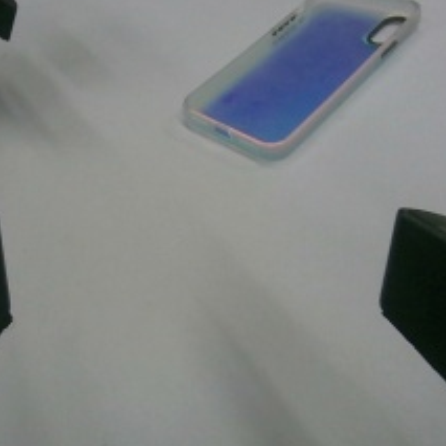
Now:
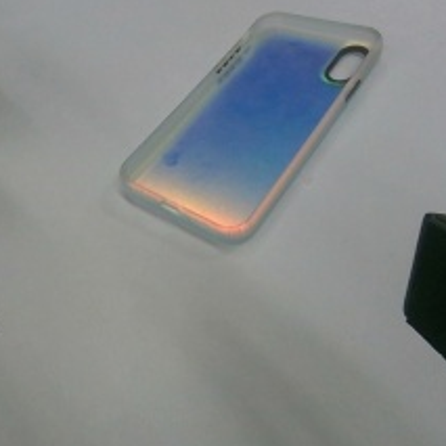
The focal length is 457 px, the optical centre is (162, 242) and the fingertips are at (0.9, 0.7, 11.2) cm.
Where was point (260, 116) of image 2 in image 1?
[306, 69]
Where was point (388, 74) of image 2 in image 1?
[423, 39]
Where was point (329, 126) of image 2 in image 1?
[364, 78]
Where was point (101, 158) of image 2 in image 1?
[168, 95]
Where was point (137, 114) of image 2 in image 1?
[201, 64]
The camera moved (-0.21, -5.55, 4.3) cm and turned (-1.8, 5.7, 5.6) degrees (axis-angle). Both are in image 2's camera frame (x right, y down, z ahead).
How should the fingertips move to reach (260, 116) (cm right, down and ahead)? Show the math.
In image 1: (306, 69)
Lens distortion: small
Corrected for the turn = (306, 69) rotated by (1.8, -5.7, -5.6) degrees = (241, 46)
Shift in y = 46 - 116 = -70 px
Pixels from centre = 46 - 242 = -196 px
Depth = (focal length * move down - pixels from centre * move ahead) / shift = (457 * (-5.55) - (-196) * 4.3) / (-70) = (-2536.35 - (-842.8)) / (-70) = -1693.55 / (-70) = 24.2 cm
Right of the camera = (x - centre x) * depth / focal length = (260 - 162) * 24.2 / 457 = 5.2 cm
Down from the camera = (y - centre y) * depth / focal length = (116 - 242) * 24.2 / 457 = -6.7 cm
From the fingertips = (right, down, depth) - fingertips = (5.2, -6.7, 24.2) - (0.9, 0.7, 11.2) = (4.3, -7.4, 13.0) cm
Between the fingers? no
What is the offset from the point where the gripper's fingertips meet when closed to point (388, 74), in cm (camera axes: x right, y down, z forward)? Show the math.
In image 1: (423, 39)
Lens distortion: small
Corrected for the turn = (423, 39) rotated by (1.8, -5.7, -5.6) degrees = (349, 10)
Shift in y = 10 - 74 = -64 px
Pixels from centre = 10 - 242 = -232 px
Depth = (focal length * move down - pixels from centre * move ahead) / shift = (457 * (-5.55) - (-232) * 4.3) / (-64) = (-2536.35 - (-997.6)) / (-64) = -1538.75 / (-64) = 24.0 cm
Right of the camera ≈ 12.0 cm
Down from the camera ≈ -9.0 cm
From the fingertips = (right, down, depth) - fingertips = (12.0, -9.0, 24.0) - (0.9, 0.7, 11.2) = (11.1, -9.7, 12.8) cm
Between the fingers? no
